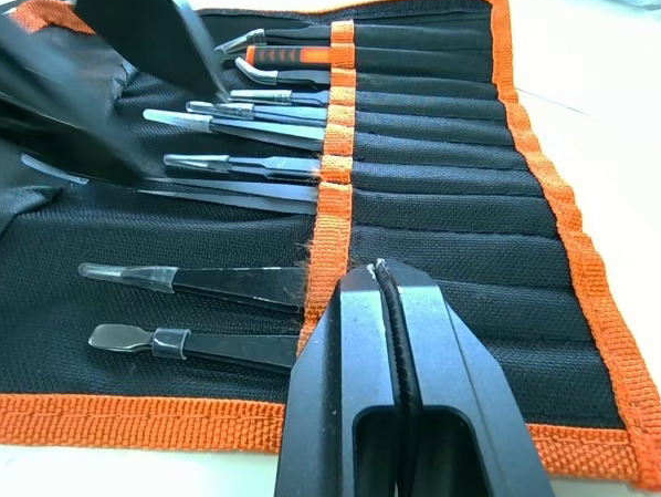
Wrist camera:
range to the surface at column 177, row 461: 3.5 inches
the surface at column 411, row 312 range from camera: 2.8 inches
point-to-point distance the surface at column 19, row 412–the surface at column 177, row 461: 1.5 inches
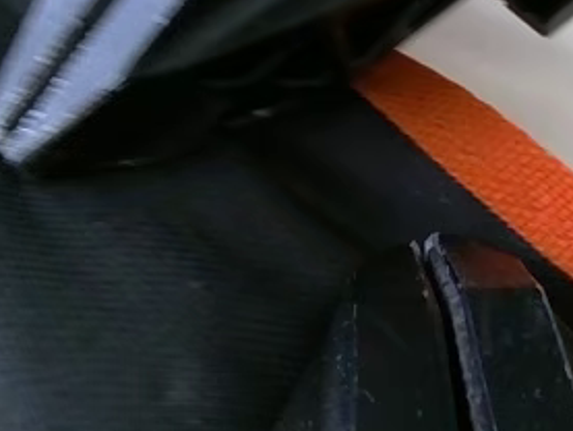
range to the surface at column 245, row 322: 3.7 inches
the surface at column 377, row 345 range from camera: 2.8 inches
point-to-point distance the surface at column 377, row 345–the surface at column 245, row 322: 1.1 inches
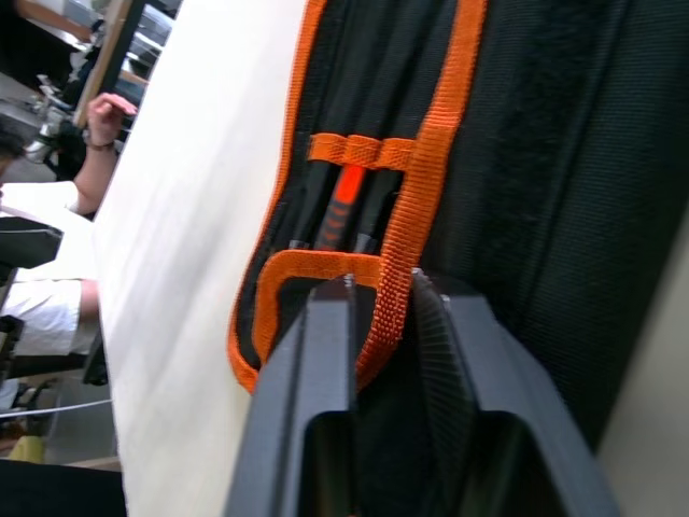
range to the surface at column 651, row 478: 2.9 inches
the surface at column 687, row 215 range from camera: 3.1 inches
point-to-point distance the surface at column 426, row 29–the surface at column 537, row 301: 3.6 inches
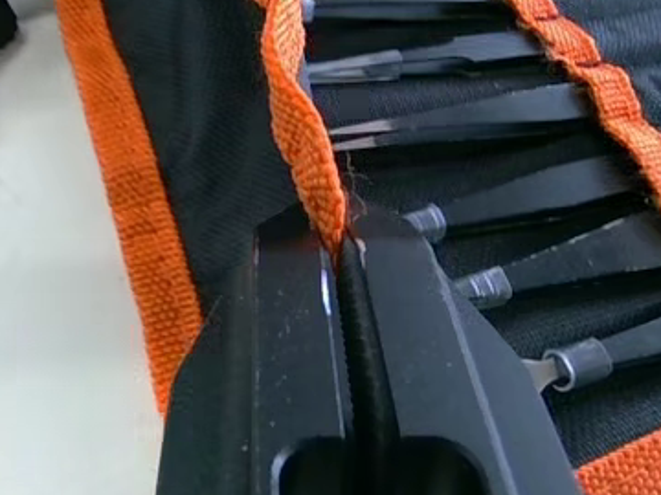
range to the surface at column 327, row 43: 5.8 inches
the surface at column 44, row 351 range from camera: 4.6 inches
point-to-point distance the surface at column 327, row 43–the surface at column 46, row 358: 3.2 inches
